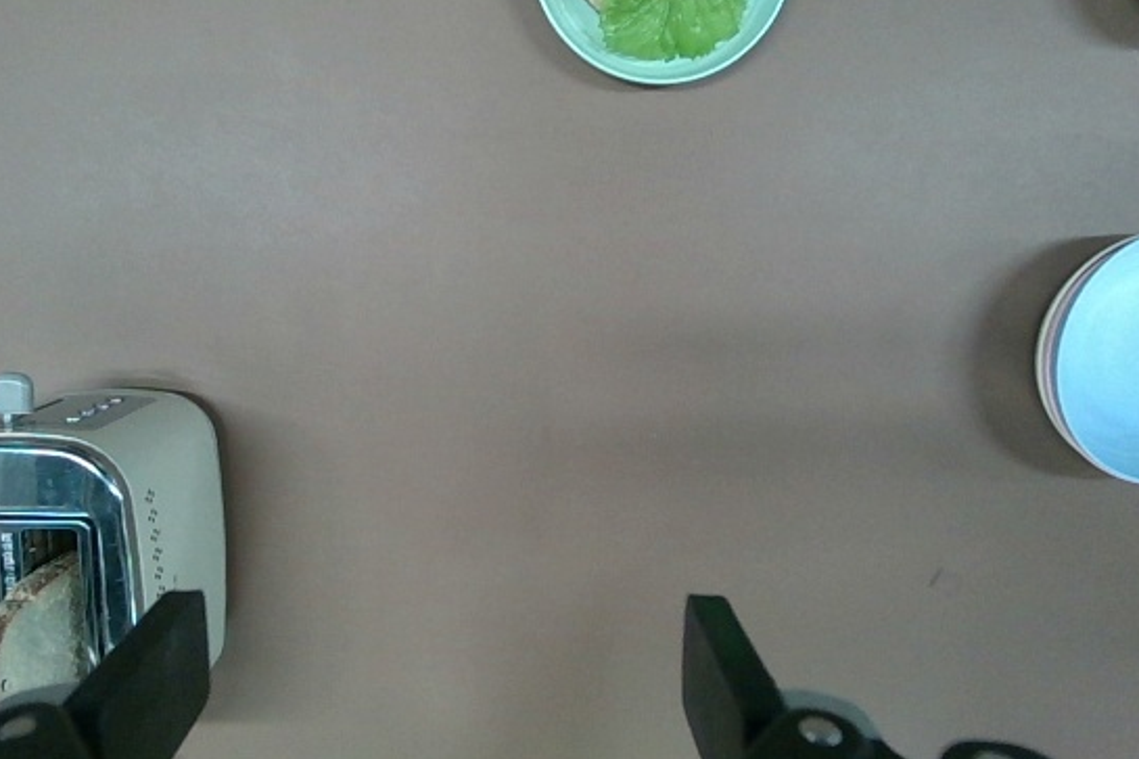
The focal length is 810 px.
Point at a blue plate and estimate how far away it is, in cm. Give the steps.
Location: (1112, 360)
Endpoints: (1096, 256), (1096, 467)
Span in the image = 467 - 256 = 211 px
Actual span ~ 16.1 cm
Distance from the camera = focal length * actual span / span in the image = 810 * 16.1 / 211 = 61.8 cm
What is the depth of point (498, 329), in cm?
65.3
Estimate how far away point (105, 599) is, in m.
0.497
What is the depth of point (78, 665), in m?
0.517
